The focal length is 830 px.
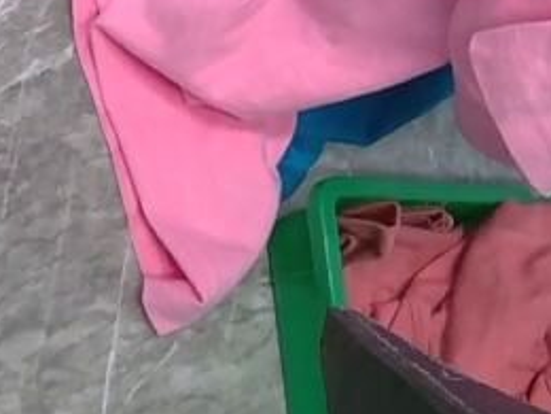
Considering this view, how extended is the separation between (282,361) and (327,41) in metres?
0.185

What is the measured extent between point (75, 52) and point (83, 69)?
0.034ft

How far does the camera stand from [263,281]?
1.631 feet

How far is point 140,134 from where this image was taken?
0.444 meters

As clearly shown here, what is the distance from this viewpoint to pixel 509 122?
1.161 ft

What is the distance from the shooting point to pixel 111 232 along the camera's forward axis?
434mm

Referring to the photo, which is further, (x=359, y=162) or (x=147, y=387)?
(x=359, y=162)

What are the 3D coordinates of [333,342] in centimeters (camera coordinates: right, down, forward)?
(1.0, 2.3, 14.7)

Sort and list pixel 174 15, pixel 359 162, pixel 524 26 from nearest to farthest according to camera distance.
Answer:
pixel 524 26 → pixel 174 15 → pixel 359 162

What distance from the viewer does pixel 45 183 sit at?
16.25 inches

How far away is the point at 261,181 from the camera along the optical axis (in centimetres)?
46.9

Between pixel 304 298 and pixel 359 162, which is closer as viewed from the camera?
pixel 304 298

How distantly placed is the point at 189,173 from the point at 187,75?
2.10 inches

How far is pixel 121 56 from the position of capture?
440 mm

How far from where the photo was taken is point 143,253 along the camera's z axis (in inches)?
17.31

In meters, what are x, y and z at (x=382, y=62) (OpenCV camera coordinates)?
(0.050, -0.070, 0.420)

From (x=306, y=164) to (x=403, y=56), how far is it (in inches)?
4.49

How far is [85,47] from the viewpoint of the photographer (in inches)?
17.37

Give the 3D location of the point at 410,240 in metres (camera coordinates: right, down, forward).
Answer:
(0.081, 0.021, 0.537)

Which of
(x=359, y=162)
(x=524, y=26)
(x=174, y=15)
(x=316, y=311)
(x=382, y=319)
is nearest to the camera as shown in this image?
(x=524, y=26)

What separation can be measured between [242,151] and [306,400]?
0.143 meters

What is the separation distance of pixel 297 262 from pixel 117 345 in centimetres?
11.4

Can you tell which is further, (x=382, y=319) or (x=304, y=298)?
(x=382, y=319)
